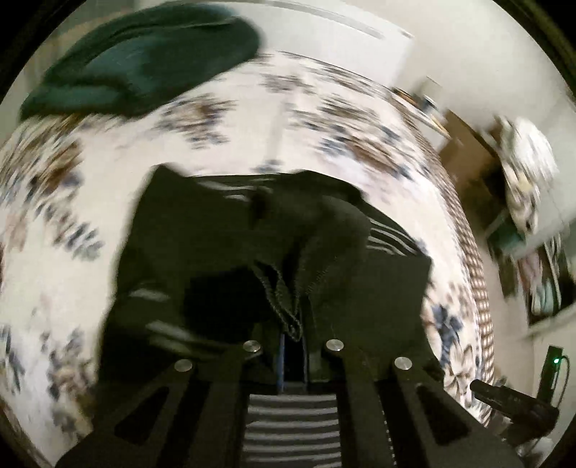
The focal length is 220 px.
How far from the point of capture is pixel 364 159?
49.0cm

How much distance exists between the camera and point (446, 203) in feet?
1.684

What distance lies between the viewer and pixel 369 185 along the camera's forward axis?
0.441m

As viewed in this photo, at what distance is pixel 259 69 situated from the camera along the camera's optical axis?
67.8 centimetres

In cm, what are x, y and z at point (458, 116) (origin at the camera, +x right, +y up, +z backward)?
(143.2, 109.2, -123.1)

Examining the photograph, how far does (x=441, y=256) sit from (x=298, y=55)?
129.7cm

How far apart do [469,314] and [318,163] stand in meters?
0.483

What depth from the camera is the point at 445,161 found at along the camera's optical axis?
134.7cm

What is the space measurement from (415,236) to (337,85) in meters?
0.781

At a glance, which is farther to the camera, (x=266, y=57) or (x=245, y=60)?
(x=266, y=57)

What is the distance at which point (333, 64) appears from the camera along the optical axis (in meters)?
1.040

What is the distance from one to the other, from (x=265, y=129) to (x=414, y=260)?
0.419 meters

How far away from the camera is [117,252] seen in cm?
25.1

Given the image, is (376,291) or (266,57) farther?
(266,57)

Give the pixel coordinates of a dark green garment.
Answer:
(144, 64)

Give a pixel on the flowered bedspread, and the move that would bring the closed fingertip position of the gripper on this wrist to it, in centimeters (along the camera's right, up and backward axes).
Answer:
[251,125], offset (-9.0, 30.9, -32.4)

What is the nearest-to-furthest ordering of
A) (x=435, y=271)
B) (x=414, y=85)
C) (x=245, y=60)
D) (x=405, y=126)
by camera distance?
1. (x=435, y=271)
2. (x=245, y=60)
3. (x=405, y=126)
4. (x=414, y=85)

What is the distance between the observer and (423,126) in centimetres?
108.9

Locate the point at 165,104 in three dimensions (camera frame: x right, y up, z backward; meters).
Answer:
(-0.334, 0.372, -0.431)
